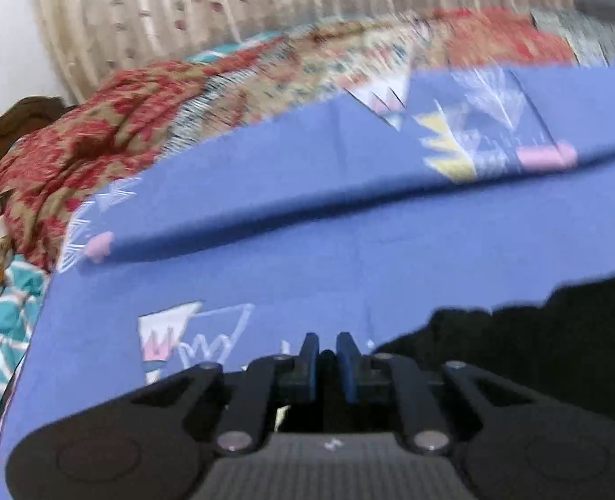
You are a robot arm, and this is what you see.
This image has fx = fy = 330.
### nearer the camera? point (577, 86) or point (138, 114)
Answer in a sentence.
It looks like point (577, 86) is nearer.

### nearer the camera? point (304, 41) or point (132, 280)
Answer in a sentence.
It looks like point (132, 280) is nearer.

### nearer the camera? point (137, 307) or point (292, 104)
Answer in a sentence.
It looks like point (137, 307) is nearer.

